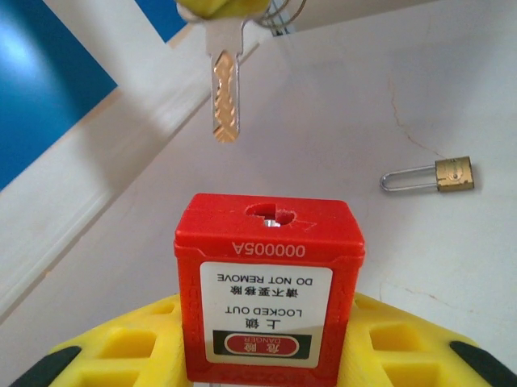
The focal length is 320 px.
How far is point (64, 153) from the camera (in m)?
0.516
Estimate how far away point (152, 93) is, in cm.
59.8
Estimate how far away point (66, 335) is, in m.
0.382
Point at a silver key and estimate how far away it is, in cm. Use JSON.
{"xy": [224, 44], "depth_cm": 8.1}
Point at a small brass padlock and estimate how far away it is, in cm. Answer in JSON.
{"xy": [455, 176], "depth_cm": 25.5}
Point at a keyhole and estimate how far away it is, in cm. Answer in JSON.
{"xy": [275, 218], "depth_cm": 7.2}
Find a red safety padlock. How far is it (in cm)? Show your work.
Location: (270, 265)
Endpoints: (180, 287), (353, 295)
Span in pixels = sqrt((353 - 180)**2 + (295 - 287)**2) = 173 px
Real span ~ 3.6 cm
Distance = focal length * real span / span in pixels = 320 * 3.6 / 173 = 6.7 cm
